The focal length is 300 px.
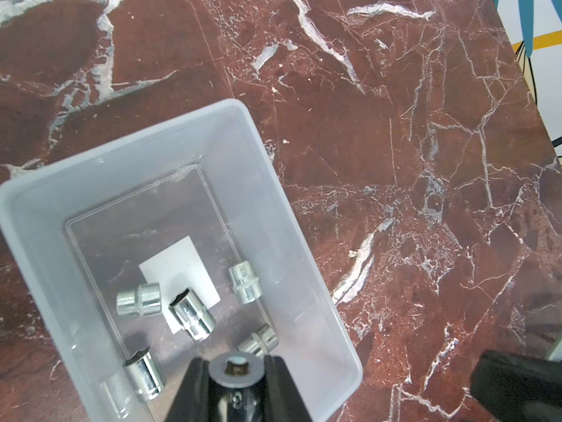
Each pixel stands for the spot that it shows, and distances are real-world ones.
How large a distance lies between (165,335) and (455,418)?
0.265 metres

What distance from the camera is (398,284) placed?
28.0cm

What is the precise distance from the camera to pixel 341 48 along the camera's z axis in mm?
281

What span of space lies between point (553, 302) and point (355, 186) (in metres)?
0.290

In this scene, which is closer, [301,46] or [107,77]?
[107,77]

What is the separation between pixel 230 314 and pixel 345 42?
245mm

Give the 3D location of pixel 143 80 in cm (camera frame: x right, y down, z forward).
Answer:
(-9.3, -8.3, 18.8)

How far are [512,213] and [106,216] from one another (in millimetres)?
414

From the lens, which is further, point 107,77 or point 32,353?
point 107,77

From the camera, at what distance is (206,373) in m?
0.078

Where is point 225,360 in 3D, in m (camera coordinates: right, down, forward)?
(-0.015, 0.038, 0.081)

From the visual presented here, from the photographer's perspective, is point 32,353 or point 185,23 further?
point 185,23

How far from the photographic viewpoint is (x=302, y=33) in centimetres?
26.1

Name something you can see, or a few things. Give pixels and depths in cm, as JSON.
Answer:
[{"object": "dark socket", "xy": [236, 370], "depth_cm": 8.0}, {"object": "white label", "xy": [178, 266], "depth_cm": 18.5}]

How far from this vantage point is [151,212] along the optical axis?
7.13 inches

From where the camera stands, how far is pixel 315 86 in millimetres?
261

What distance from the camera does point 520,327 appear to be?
355 millimetres

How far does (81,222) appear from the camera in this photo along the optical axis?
0.526 feet
